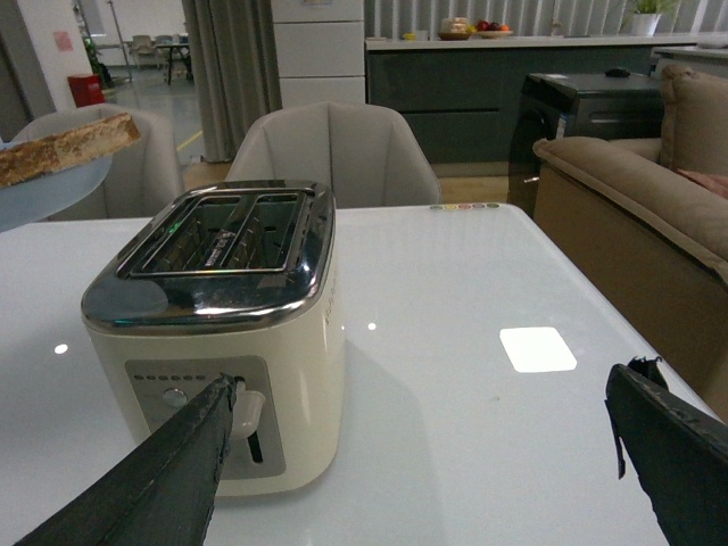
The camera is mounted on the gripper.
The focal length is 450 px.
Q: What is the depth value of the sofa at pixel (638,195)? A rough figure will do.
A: 123 cm
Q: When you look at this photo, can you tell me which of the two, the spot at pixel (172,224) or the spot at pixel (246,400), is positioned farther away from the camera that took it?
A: The spot at pixel (172,224)
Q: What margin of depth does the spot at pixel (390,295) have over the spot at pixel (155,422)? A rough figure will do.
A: 34 cm
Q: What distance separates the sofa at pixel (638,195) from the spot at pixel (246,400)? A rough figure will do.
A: 130 cm
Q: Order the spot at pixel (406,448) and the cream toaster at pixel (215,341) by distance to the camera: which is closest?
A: The cream toaster at pixel (215,341)
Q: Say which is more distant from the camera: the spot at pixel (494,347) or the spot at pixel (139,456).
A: The spot at pixel (494,347)
